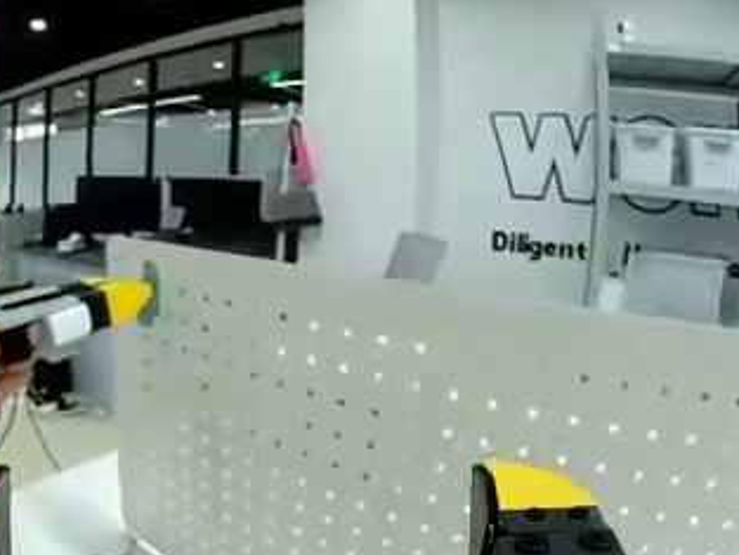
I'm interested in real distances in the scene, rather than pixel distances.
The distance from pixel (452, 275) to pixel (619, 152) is 1.2 m.
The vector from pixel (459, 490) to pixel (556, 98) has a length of 2.5 m.
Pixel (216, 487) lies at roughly 0.4 m from the camera.
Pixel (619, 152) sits 1.8 m from the camera.
